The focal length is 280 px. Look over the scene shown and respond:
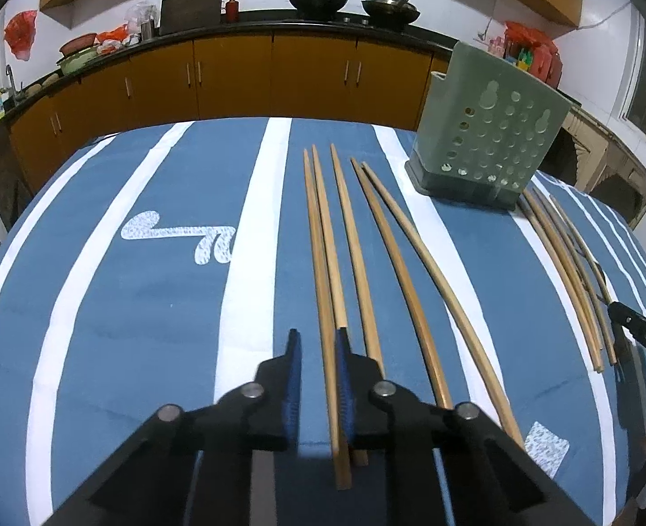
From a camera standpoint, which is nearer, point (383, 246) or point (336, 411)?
point (336, 411)

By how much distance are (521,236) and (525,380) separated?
0.498 feet

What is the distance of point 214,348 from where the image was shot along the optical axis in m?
0.126

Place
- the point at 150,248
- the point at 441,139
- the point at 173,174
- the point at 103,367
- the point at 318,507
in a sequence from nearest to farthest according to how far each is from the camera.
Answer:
the point at 318,507, the point at 103,367, the point at 150,248, the point at 441,139, the point at 173,174

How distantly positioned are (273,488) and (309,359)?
66 millimetres

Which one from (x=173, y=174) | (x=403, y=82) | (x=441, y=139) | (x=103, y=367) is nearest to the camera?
(x=103, y=367)

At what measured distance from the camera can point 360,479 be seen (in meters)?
0.092

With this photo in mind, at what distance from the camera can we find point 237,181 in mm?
218

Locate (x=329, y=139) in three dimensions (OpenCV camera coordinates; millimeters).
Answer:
(7, -137, 284)

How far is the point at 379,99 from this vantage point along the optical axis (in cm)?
118.0

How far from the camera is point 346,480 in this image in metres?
0.089

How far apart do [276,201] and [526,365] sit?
215 mm

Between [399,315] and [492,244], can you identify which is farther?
[492,244]

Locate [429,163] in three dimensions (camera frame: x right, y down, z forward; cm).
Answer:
(9.4, -8.7, 21.6)

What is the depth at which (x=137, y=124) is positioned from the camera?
1.124 m

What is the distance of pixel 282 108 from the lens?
120.0 cm

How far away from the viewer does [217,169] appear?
0.227 metres

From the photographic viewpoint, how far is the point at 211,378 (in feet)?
0.379

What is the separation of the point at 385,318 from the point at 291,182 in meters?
0.137

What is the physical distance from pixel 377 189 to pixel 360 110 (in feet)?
4.052

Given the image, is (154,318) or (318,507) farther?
(154,318)

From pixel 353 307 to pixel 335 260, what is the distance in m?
0.032

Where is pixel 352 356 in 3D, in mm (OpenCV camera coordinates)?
(11, 36, 100)
